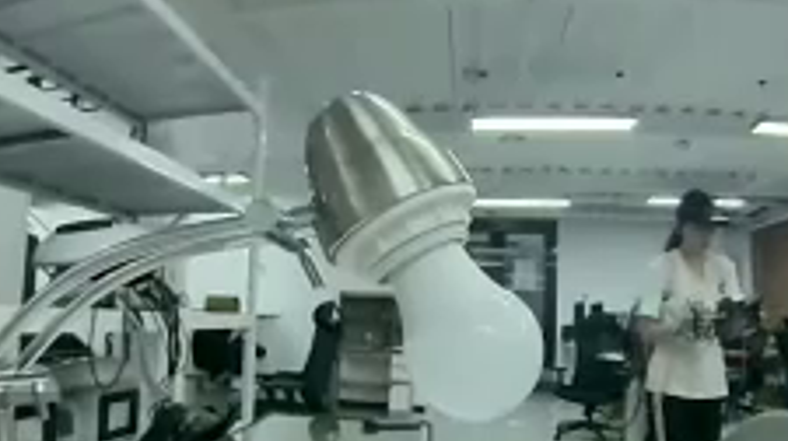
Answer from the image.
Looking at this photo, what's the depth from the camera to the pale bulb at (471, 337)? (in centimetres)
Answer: Approximately 17.2 centimetres.
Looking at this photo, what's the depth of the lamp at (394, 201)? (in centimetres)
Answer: Approximately 16.7 centimetres.
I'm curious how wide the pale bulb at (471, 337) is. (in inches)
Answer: Approximately 1.7 inches.
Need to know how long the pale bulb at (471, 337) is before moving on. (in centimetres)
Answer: Approximately 6.2 centimetres.
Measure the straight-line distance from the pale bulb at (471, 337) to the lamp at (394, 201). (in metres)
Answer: Approximately 0.052 metres.
